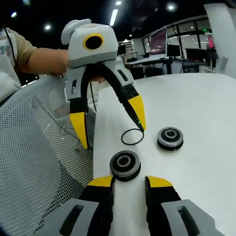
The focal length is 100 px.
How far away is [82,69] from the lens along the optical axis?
0.481 ft

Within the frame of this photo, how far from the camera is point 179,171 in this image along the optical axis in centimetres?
10.8

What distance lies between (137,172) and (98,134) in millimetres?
129

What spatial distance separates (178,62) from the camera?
60.07 inches

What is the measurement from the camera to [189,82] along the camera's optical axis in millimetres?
381

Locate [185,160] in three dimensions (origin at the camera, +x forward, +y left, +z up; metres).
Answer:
(0.119, -0.097, -0.061)

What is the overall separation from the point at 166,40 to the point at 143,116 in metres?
0.638

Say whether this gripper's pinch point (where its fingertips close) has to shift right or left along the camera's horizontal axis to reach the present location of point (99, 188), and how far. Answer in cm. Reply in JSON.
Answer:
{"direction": "left", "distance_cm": 3.7}

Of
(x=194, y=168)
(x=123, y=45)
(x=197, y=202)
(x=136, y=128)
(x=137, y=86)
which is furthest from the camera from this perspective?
(x=123, y=45)

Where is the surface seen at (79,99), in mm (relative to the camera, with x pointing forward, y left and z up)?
(131, 52, 25)

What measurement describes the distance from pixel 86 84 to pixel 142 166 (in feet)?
0.521

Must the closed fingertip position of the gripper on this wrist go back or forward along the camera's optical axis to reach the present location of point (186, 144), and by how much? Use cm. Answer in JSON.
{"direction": "forward", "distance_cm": 2.0}

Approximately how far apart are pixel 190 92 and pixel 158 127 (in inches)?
9.00

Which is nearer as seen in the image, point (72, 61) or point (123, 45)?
point (72, 61)

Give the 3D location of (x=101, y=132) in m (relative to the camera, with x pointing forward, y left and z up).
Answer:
(0.228, 0.038, -0.032)

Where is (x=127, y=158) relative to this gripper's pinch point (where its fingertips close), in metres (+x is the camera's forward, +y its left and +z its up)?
(0.012, 0.007, 0.016)

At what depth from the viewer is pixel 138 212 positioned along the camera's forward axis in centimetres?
8.0

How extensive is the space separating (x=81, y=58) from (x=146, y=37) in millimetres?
4946

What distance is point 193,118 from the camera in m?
0.186

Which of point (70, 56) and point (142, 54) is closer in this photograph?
point (70, 56)

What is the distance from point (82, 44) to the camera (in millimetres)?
113

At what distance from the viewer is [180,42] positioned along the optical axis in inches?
91.73

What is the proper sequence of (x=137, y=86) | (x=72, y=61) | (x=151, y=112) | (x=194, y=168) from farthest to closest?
(x=137, y=86) > (x=151, y=112) > (x=72, y=61) > (x=194, y=168)

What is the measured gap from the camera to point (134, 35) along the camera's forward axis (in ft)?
11.126

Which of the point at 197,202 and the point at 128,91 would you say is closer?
the point at 197,202

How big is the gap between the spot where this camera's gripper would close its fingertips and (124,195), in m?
0.034

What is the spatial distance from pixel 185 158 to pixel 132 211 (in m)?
0.105
